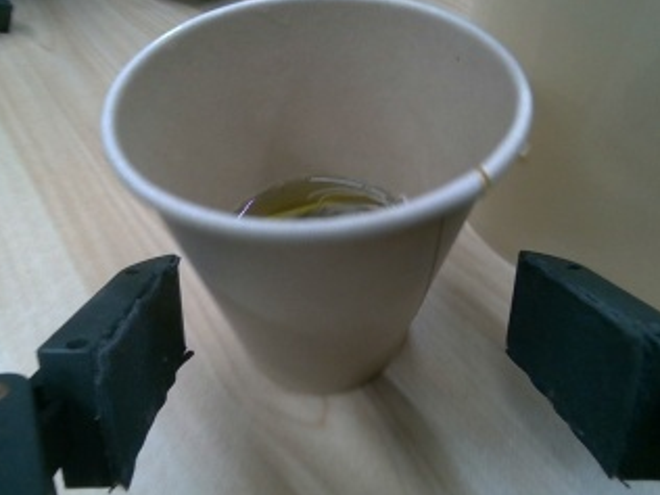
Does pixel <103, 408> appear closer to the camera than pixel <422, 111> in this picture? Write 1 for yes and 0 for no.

1

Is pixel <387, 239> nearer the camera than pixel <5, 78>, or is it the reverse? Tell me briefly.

Looking at pixel <387, 239> and pixel <5, 78>, what sits nearer the lens is pixel <387, 239>.

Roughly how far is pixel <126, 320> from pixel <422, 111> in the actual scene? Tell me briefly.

A string stretched from pixel <126, 320> to pixel <422, 111> would measure 82 mm.

